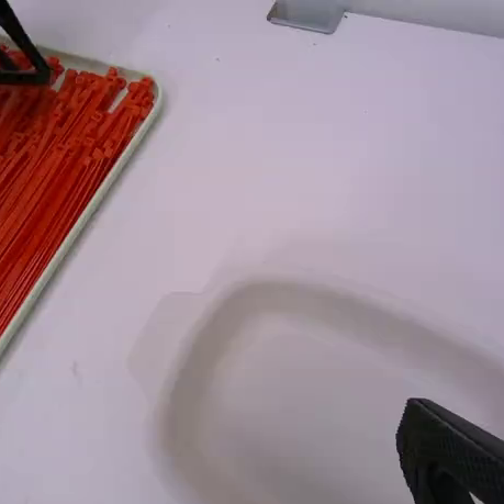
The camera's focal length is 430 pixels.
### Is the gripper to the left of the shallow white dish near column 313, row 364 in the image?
yes

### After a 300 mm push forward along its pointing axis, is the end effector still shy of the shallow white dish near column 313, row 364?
no

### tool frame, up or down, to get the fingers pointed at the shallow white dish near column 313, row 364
down

